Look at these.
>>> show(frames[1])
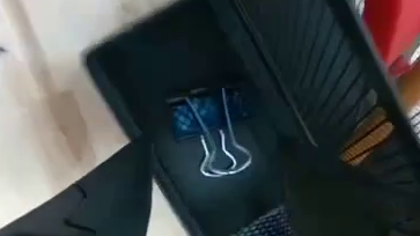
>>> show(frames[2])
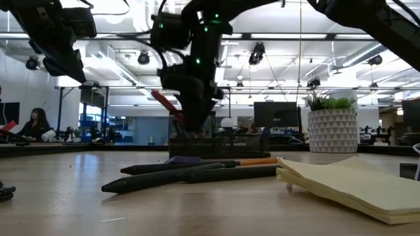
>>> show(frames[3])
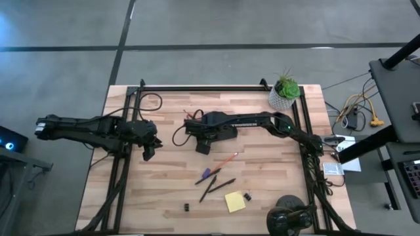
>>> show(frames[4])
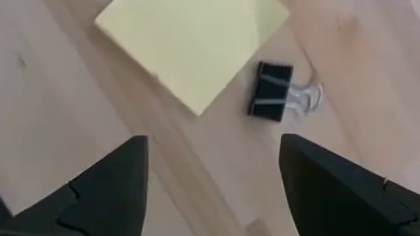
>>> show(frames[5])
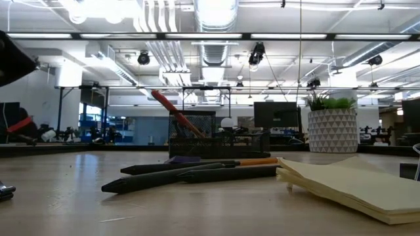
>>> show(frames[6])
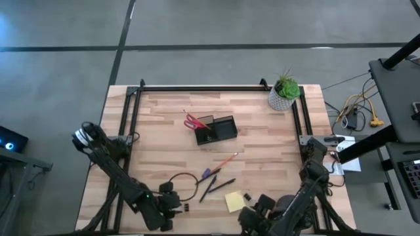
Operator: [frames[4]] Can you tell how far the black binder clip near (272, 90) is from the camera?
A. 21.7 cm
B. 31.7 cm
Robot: A
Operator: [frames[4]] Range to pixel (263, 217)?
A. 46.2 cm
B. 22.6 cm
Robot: B
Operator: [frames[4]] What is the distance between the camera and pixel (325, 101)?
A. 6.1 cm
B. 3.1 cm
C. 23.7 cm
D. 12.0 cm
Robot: C
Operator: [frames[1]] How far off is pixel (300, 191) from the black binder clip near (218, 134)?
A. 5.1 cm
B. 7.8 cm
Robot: B
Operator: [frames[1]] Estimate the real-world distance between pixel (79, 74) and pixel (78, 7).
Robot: 2.7 cm
